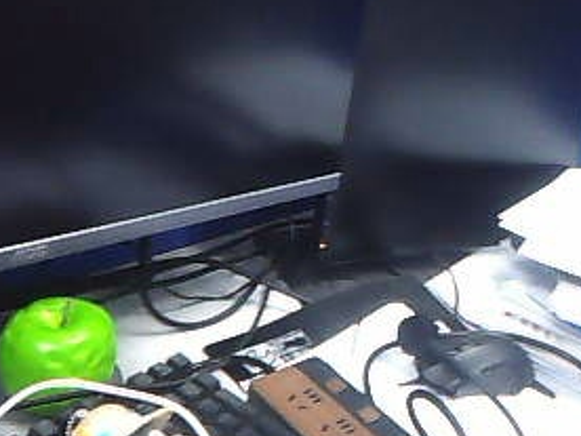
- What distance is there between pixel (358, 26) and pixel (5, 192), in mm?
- 342 mm.
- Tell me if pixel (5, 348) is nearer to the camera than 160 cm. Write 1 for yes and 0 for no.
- 1
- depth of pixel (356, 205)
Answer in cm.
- 94 cm.
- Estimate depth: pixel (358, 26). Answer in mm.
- 836 mm.
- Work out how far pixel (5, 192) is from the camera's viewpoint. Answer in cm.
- 65 cm.
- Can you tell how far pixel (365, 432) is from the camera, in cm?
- 72 cm.
